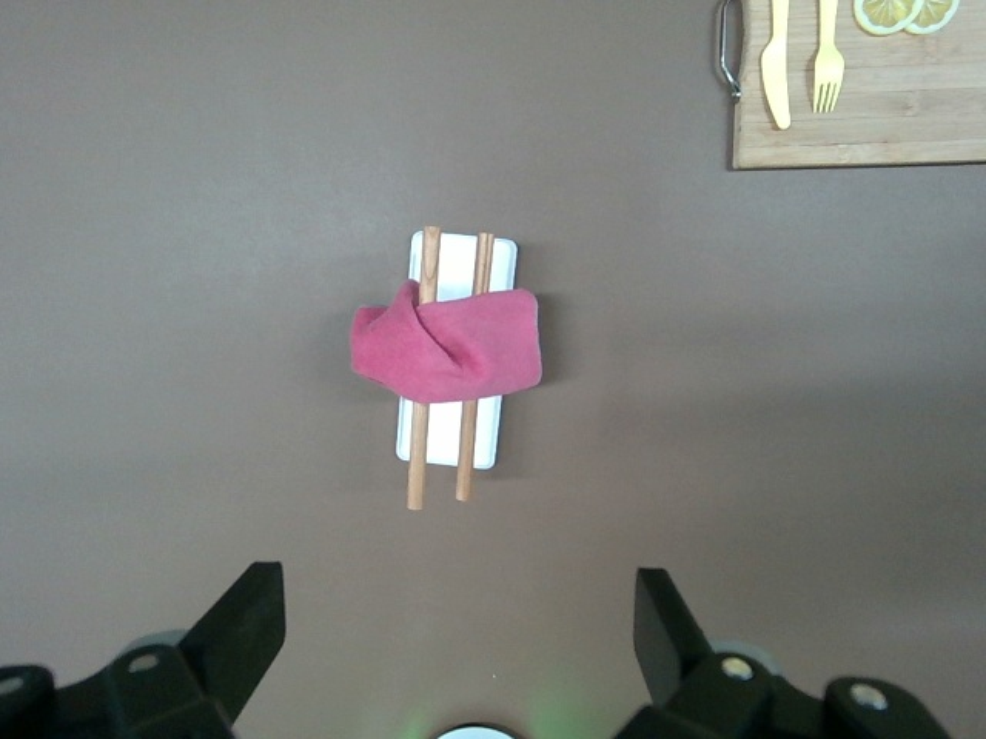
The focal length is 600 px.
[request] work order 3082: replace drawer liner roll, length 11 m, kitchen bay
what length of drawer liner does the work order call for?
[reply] 11 m
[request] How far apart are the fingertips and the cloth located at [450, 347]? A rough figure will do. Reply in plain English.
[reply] 33 centimeters, roughly.
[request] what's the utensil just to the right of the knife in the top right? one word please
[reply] fork
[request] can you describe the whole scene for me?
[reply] a pink cloth is draped over two wooden sticks that lie across a white rectangular object on a plain grey-brown surface. in the top right corner there's a wooden board with a yellow knife, a yellow fork and lemon slices on it. two black gripper fingers reach in from the bottom.
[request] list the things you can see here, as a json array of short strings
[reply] ["pink cloth", "two wooden sticks", "white rectangular object", "wooden board with a metal handle", "yellow knife", "yellow fork", "lemon slices", "black gripper fingers"]
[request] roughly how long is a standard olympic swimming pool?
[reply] an olympic swimming pool is 50 metres long.
